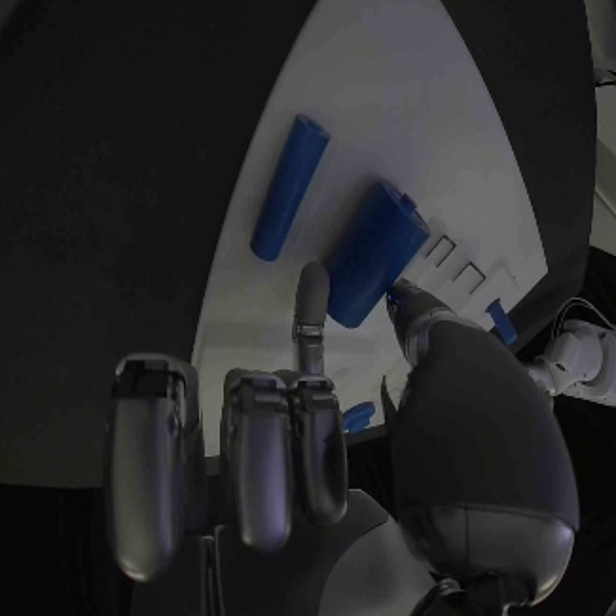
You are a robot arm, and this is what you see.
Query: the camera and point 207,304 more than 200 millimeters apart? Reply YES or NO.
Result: NO
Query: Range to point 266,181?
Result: 107 millimeters from the camera.
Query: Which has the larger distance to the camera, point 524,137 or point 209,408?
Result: Point 209,408 is more distant.
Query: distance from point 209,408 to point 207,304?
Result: Straight line: 99 millimeters.
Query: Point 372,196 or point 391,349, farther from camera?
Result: Point 391,349.
